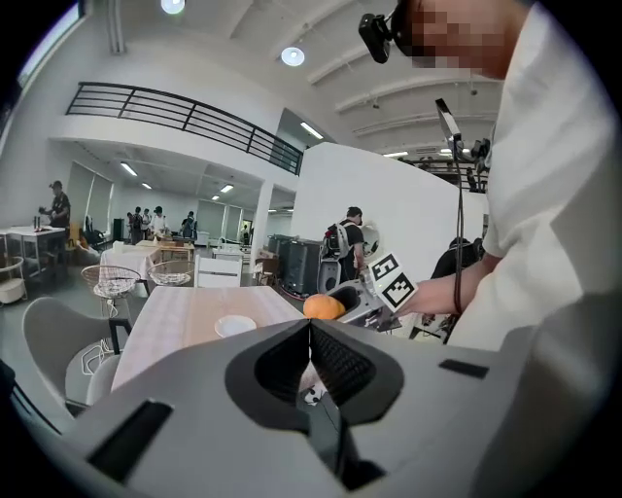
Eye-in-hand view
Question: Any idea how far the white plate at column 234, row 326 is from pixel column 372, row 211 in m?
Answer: 2.66 meters.

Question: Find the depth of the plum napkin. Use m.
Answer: Not in frame.

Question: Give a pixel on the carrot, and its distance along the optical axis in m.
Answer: Not in the image.

